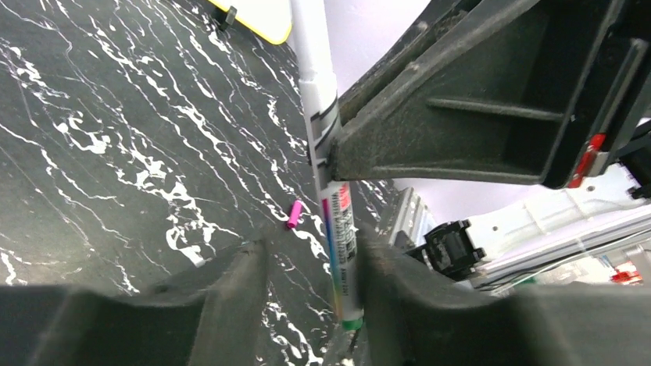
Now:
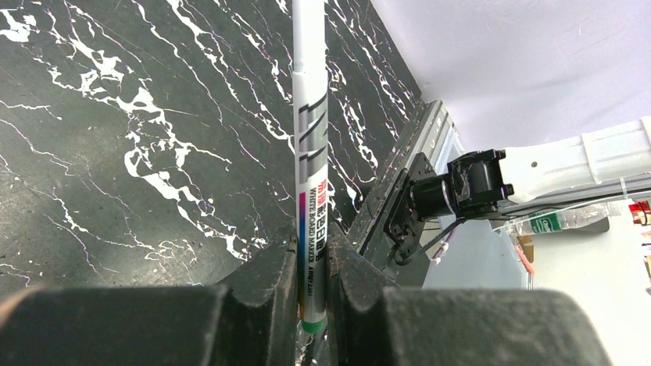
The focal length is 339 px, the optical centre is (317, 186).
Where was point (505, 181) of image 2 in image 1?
[476, 245]
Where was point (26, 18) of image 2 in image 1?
[103, 137]
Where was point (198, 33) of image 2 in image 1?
[216, 142]
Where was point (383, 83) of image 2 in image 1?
hidden
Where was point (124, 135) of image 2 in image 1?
[166, 217]
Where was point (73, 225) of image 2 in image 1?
[130, 287]
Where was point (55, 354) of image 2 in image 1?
on the gripper
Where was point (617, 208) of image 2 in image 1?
[583, 268]
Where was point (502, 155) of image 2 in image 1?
[468, 224]
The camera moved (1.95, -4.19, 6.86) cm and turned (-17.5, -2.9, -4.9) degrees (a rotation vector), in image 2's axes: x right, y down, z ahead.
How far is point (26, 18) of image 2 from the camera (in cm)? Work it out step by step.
Match in image 1: (103, 137)
Lens distortion: small
Without the rotation = (103, 137) rotated by (17.5, 2.9, 4.9) degrees = (115, 7)
Parallax in x = 115 - 26 = 89 px
Pixels from centre = 115 - 317 = -202 px
Depth = (focal length * move right - pixels from centre * move ahead) / parallax = (339 * 1.95 - (-202) * 6.86) / 89 = (661.05 - (-1385.72)) / 89 = 2046.77 / 89 = 23.0 cm
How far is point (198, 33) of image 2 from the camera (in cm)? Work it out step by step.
Match in image 1: (216, 142)
Lens distortion: small
Without the rotation = (216, 142) rotated by (17.5, 2.9, 4.9) degrees = (235, 21)
Parallax in x = 235 - 198 = 37 px
Pixels from centre = 235 - 317 = -82 px
Depth = (focal length * move right - pixels from centre * move ahead) / parallax = (339 * 1.95 - (-82) * 6.86) / 37 = (661.05 - (-562.52)) / 37 = 1223.57 / 37 = 33.1 cm
